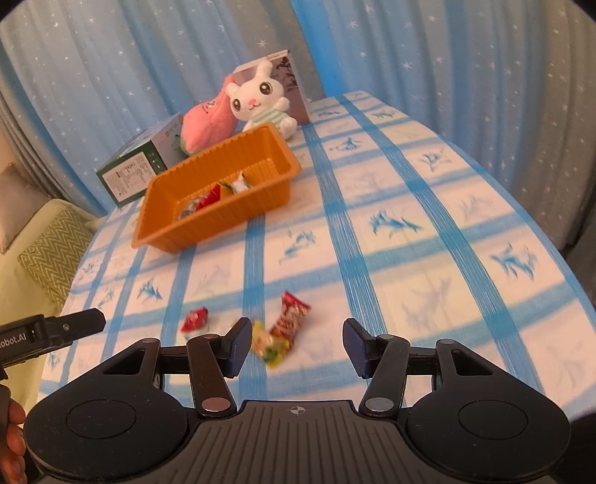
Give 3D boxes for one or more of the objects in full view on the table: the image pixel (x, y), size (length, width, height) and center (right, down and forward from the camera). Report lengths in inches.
1. yellow candy wrapper: [272, 349], [1.7, 1.1, 0.7], [-1.2, 3.8, 9.9] in

